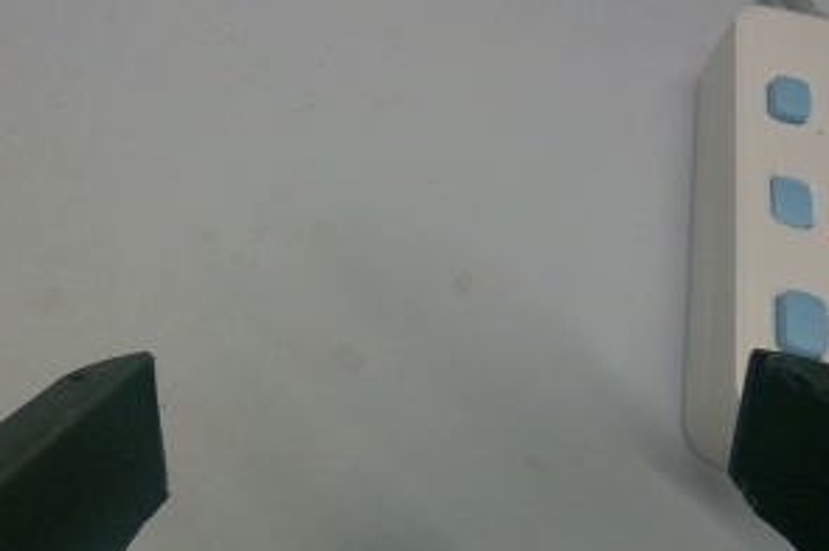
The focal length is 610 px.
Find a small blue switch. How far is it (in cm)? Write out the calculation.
Location: (802, 310)
Edge pixels: (777, 324), (827, 324)
Span in the image = 827 − 777 = 50 px
Physical span ≈ 1.3 cm
Depth = focal length × physical span / span in the image = 610 × 1.3 / 50 = 15.9 cm
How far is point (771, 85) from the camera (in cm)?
19.4
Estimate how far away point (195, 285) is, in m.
0.18
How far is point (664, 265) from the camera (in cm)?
19.5
